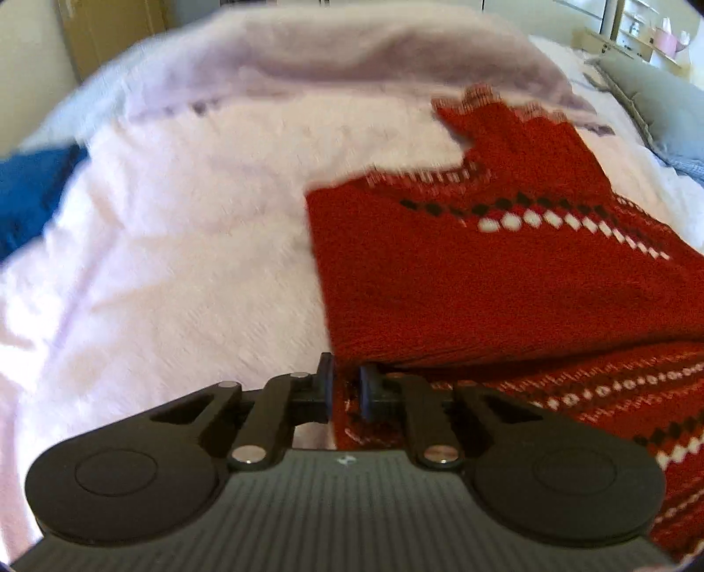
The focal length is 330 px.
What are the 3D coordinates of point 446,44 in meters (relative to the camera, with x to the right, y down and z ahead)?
(0.145, -0.342, 0.366)

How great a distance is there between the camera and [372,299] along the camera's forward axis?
18.3 centimetres

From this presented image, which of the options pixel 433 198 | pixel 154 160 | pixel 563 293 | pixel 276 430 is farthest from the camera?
pixel 154 160

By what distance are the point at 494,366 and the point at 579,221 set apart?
179 millimetres

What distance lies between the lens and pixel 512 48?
36.5 cm

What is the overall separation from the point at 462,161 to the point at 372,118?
12.1cm

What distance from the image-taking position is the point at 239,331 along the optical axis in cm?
19.1

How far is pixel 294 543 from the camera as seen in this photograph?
0.037m

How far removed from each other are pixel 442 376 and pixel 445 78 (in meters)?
0.417

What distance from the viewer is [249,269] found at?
8.70 inches

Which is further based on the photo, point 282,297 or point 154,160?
point 154,160

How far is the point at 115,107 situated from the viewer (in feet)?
1.286

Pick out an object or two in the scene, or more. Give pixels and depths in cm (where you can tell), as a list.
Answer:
- blue garment [31,198]
- pale pink bedspread [175,246]: 24.0 cm
- grey pillow [659,110]
- red knit sweater [505,272]: 19.7 cm
- lilac blanket [352,57]: 37.0 cm

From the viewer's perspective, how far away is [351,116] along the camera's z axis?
344mm

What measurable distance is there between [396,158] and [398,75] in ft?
0.626

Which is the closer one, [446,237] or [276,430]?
[276,430]

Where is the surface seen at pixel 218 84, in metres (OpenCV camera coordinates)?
(-0.180, -0.275, 0.374)

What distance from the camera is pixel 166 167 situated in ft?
0.998
